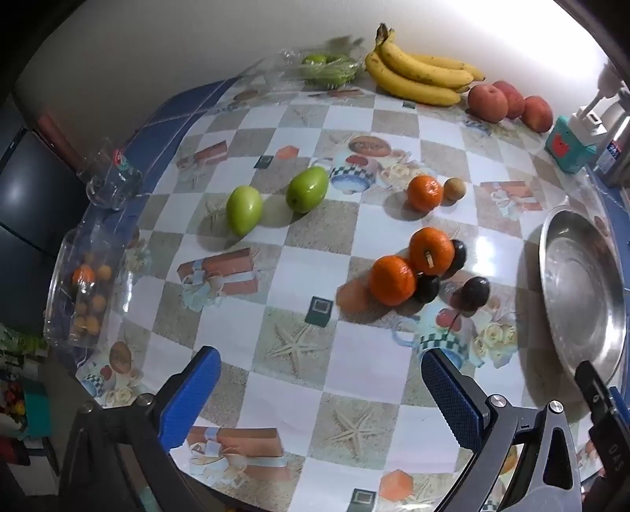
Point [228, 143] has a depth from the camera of 0.301 m.
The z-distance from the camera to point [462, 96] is 0.297 m.
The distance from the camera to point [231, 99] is 0.361 m.
